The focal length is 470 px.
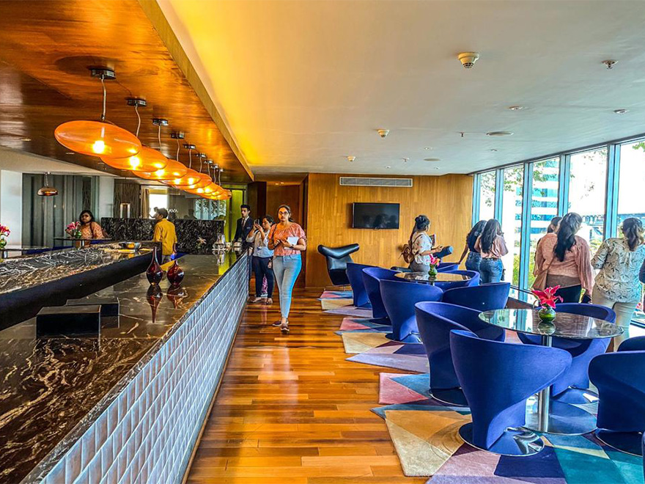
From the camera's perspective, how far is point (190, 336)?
2.87m

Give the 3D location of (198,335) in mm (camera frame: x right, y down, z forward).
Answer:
(-832, 629, 3196)

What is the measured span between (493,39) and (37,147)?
616 centimetres

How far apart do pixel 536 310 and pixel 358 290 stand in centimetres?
440

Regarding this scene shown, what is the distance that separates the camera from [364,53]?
3.10 meters

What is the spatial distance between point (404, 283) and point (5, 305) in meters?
4.05

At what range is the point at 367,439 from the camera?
331 cm

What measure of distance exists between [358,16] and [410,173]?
8138mm

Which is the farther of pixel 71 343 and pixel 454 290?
pixel 454 290

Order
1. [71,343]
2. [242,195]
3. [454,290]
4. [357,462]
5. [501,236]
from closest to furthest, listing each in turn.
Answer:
1. [71,343]
2. [357,462]
3. [454,290]
4. [501,236]
5. [242,195]

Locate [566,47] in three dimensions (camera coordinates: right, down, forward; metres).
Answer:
(1.51, -1.20, 2.94)

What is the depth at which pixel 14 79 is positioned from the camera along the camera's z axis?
338 centimetres

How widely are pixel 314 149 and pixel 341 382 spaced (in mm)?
4043

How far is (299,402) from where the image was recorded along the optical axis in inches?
154

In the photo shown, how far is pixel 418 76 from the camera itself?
11.7 ft

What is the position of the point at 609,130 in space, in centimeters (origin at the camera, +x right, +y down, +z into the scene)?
(330, -128, 546)

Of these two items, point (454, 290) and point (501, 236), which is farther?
point (501, 236)

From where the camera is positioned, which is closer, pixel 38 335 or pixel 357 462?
pixel 38 335

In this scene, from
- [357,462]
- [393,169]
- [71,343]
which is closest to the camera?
[71,343]

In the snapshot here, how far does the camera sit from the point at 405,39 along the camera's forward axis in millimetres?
2858

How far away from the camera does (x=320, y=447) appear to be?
10.4ft

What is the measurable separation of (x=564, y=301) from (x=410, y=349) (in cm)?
181

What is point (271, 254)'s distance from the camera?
8233mm
